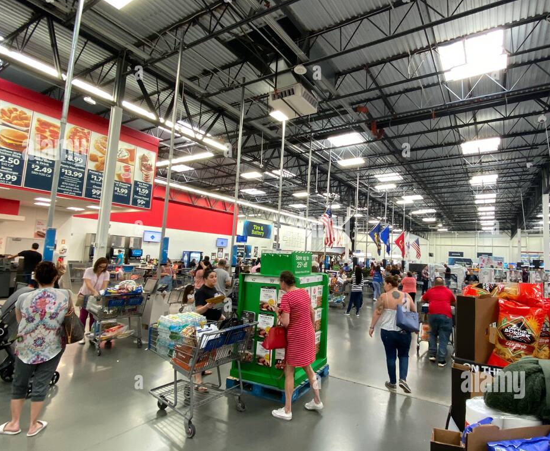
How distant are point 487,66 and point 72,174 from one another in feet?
35.5

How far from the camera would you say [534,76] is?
725 centimetres

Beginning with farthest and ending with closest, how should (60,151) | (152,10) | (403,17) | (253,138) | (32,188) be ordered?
1. (253,138)
2. (32,188)
3. (152,10)
4. (403,17)
5. (60,151)

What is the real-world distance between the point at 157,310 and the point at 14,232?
926 centimetres

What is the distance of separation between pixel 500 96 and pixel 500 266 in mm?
10529

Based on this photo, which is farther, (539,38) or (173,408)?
(539,38)

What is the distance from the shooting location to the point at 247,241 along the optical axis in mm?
24234

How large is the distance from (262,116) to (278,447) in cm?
1043

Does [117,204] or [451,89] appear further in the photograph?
[117,204]

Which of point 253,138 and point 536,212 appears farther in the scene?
point 536,212

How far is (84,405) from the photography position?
3.51 metres

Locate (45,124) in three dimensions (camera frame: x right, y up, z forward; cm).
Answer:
(-613, 264, 949)

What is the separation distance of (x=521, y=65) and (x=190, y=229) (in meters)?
19.8

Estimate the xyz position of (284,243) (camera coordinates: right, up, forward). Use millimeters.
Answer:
(1064, -1752, 25638)

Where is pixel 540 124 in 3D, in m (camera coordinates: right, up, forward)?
(9.21, 3.46, 9.29)

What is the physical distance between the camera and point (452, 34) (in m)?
6.24

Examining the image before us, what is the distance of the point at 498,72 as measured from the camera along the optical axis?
23.8ft

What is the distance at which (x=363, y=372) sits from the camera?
14.8 ft

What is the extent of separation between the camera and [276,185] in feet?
70.5

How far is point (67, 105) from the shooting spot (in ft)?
15.5

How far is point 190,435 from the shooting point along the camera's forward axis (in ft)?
9.08

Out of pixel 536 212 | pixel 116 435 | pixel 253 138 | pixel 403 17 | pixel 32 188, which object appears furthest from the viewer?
pixel 536 212

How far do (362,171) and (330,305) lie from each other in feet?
26.0
